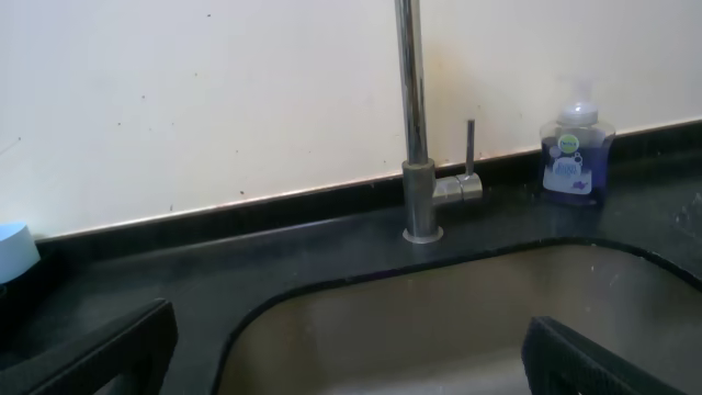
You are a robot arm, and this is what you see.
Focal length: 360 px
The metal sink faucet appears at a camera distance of forty-two centimetres.
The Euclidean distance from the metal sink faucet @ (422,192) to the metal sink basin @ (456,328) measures seventeen centimetres.
